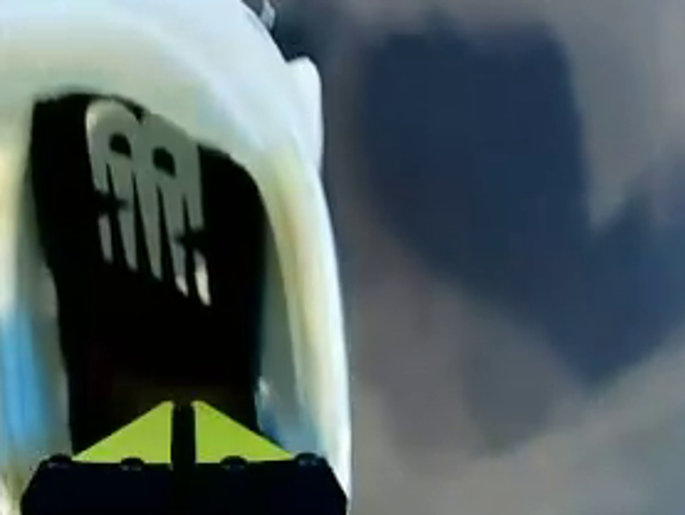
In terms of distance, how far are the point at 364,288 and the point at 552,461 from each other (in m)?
0.151

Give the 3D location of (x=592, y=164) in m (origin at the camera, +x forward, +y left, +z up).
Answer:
(0.202, -0.109, 0.035)

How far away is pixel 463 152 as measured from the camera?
0.187m

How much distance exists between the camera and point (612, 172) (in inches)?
8.11

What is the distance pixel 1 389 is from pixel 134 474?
39mm

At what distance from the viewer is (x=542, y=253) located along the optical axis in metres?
0.206

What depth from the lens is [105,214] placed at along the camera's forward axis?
0.408 ft

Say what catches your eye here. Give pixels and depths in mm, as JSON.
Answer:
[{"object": "black insole", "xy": [139, 246], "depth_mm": 129}]

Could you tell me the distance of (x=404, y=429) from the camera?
0.703 ft

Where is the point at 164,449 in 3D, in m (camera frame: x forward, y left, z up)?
(0.088, 0.031, -0.036)

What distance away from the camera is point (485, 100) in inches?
7.26

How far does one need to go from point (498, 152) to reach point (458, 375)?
0.292ft

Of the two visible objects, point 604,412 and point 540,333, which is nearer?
point 540,333

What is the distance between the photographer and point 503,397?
0.727ft

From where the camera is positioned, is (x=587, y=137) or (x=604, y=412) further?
(x=604, y=412)

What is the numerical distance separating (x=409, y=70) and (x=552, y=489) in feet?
0.733

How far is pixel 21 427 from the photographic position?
0.095 meters

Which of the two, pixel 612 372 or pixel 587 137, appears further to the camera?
pixel 612 372
